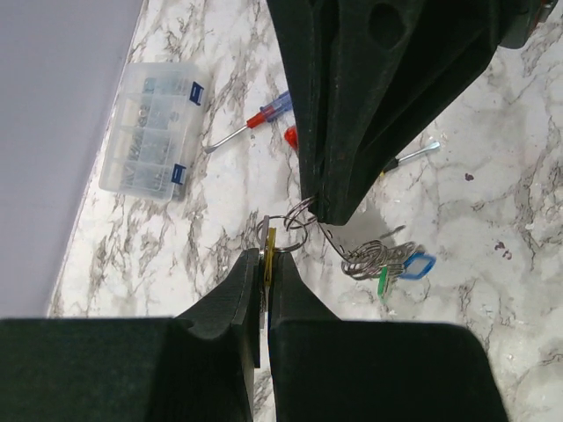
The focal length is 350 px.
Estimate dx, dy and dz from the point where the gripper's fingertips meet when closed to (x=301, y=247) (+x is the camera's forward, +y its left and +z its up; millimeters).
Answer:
(286, -28, -22)

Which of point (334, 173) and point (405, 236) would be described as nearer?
point (334, 173)

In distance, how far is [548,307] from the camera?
1.100 ft

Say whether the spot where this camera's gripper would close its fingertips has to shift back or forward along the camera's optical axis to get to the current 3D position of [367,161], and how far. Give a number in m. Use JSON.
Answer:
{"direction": "back", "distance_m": 0.025}

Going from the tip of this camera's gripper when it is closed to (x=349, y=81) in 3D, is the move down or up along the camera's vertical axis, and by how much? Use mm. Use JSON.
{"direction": "up", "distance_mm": 53}

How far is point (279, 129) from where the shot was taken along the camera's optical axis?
46.8cm

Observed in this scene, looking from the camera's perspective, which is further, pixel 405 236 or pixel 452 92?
pixel 405 236

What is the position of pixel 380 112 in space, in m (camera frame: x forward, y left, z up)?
(0.107, -0.030, 0.032)

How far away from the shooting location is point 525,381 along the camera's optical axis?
33.5 cm

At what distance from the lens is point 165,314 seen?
1.642 feet

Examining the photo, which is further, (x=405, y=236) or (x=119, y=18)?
(x=119, y=18)

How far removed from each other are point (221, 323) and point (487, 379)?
5.3cm

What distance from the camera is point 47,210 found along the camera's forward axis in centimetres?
55.6

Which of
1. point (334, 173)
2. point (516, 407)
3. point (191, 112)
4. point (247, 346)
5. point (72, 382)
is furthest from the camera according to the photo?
point (191, 112)

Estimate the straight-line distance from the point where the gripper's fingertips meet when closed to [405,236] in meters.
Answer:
0.283

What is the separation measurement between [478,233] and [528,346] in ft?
0.392

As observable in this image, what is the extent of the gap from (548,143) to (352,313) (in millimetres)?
275

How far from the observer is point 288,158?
0.457 metres

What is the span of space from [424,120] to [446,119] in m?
0.314

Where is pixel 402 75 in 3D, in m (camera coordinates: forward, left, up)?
(0.103, -0.035, 0.042)

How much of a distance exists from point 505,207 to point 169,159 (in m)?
0.418

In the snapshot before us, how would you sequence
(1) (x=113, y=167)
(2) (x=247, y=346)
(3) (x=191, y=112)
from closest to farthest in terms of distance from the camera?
(2) (x=247, y=346) → (3) (x=191, y=112) → (1) (x=113, y=167)

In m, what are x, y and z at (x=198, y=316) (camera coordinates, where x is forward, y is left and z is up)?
(0.078, 0.019, -0.023)

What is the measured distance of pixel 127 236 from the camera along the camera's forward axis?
54.6 centimetres

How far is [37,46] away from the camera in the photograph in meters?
0.479

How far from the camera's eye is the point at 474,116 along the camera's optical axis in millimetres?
380
